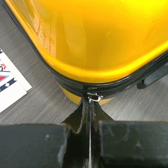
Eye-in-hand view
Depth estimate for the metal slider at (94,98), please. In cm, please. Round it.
14 centimetres.
